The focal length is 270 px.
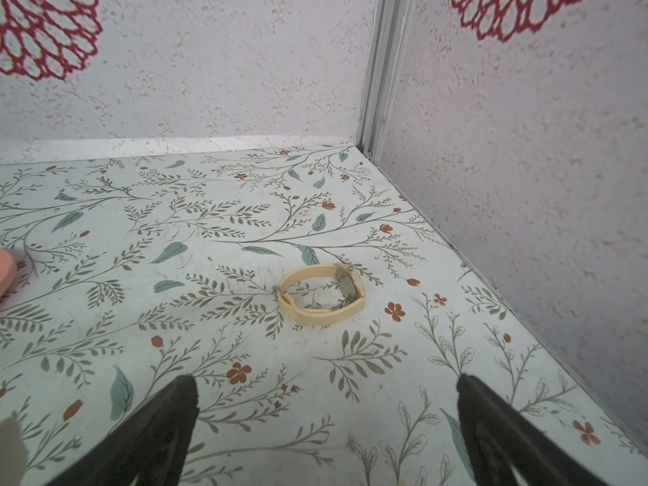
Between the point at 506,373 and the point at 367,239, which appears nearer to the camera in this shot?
the point at 506,373

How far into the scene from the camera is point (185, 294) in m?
0.224

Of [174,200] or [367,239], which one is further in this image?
[174,200]

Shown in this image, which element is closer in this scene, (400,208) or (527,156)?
(527,156)

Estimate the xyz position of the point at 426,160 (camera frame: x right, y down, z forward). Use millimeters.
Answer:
(153, -116, 400)

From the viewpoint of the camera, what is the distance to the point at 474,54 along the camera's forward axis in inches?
11.95

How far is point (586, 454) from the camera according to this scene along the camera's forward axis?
0.166 m

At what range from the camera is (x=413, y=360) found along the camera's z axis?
0.200 m

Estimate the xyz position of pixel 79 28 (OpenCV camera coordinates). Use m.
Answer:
(-0.289, -0.239, 0.321)

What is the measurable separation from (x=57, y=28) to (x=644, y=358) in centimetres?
64.9

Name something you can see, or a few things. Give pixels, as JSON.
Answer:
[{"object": "beige watch-like band", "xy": [321, 299]}]

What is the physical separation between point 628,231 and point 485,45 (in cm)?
22.0

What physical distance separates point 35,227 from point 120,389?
0.666ft

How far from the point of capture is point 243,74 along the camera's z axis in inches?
15.86

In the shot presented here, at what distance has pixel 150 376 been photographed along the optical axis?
17.8 cm

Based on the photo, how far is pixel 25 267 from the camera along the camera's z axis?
0.759 ft

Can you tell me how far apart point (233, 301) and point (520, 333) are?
0.238m

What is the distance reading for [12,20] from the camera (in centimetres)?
30.2
